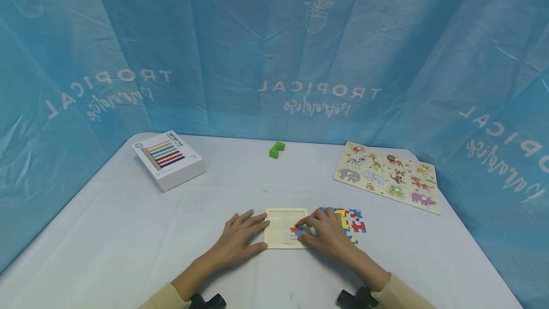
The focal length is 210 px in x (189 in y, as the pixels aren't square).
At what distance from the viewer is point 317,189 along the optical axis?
595mm

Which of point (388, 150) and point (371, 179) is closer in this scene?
point (371, 179)

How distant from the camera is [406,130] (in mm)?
731

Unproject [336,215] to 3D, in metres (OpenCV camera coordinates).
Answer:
(0.132, 0.159, 0.479)

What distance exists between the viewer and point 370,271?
0.369m

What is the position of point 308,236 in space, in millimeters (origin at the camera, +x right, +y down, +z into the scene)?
(63, 199, 453)

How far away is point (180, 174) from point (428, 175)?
2.460 feet

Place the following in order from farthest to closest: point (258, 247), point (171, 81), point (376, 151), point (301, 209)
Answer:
point (376, 151) → point (171, 81) → point (301, 209) → point (258, 247)

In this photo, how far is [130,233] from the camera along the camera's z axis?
1.464 feet

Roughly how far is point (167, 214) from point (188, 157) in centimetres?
17.0

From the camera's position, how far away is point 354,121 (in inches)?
28.11

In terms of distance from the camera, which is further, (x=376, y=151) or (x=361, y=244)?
(x=376, y=151)

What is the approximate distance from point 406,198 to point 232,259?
499mm

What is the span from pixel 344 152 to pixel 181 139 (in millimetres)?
542

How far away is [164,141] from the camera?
2.034 ft

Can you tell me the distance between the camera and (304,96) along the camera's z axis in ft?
2.151

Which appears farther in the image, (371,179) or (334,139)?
(334,139)

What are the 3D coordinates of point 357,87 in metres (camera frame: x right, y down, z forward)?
(0.231, -0.219, 0.617)

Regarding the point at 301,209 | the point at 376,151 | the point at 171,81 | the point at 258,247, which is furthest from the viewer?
the point at 376,151

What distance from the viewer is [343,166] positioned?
0.673 m

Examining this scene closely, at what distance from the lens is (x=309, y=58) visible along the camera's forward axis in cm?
57.3

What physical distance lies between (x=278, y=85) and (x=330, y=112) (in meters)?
0.198

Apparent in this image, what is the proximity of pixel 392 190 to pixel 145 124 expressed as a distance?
84.1cm
